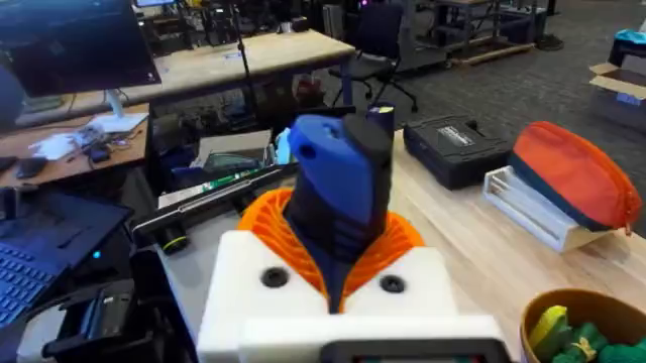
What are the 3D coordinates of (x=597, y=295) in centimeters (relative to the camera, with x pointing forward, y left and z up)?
(41.4, -30.3, -13.5)

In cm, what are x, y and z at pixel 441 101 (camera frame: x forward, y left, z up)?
(320.2, -99.2, 65.4)

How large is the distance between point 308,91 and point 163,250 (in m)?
2.579

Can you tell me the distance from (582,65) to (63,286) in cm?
431.7

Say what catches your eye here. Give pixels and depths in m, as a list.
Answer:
- bucket [584,325]: 0.409 m
- red pouch [575,182]: 0.577 m

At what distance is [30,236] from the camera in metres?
0.768

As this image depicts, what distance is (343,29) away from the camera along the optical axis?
3969 mm

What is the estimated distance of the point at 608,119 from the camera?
2634 mm

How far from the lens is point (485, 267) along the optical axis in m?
0.584

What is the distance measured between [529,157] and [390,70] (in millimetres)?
2246

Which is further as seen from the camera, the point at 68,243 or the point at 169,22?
the point at 169,22

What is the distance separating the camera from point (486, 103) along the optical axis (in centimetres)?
306.6

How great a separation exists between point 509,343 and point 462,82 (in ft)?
11.160

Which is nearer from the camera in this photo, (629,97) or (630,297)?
(630,297)

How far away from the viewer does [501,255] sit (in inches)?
23.75

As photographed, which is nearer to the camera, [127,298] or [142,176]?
[127,298]

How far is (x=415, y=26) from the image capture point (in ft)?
14.307

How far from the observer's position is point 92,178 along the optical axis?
1.169m
